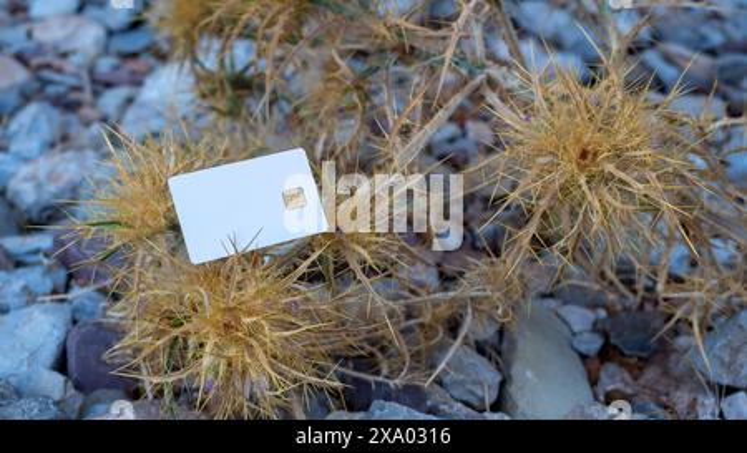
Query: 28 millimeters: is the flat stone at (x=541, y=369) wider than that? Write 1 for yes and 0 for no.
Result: 1
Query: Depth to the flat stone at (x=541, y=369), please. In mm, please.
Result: ~915 millimeters
